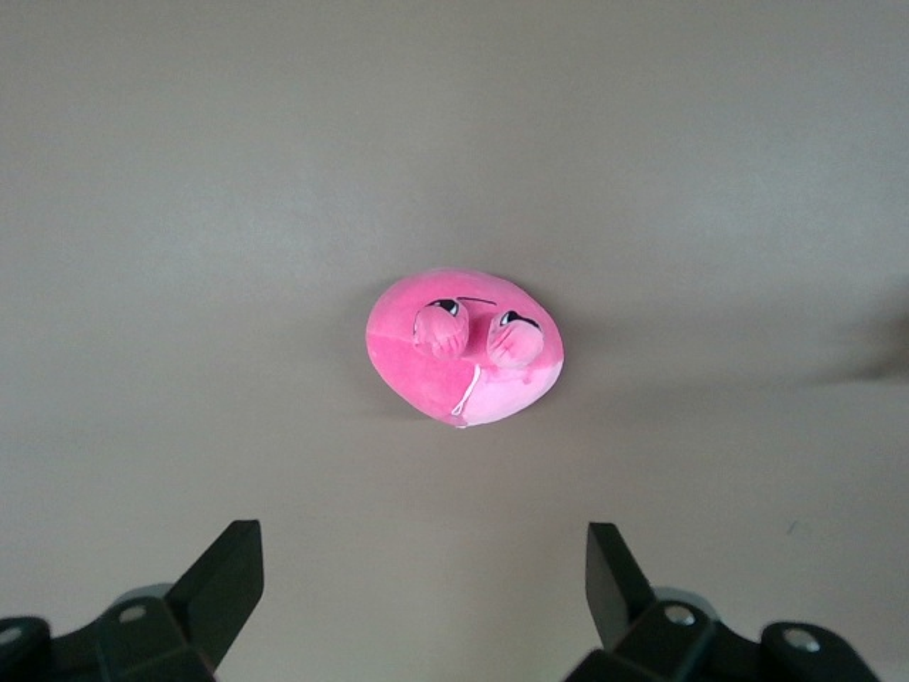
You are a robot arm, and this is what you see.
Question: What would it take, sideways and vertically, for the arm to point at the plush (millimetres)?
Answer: Approximately 12 mm to the right and 41 mm up.

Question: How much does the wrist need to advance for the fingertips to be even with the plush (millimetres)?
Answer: 270 mm.

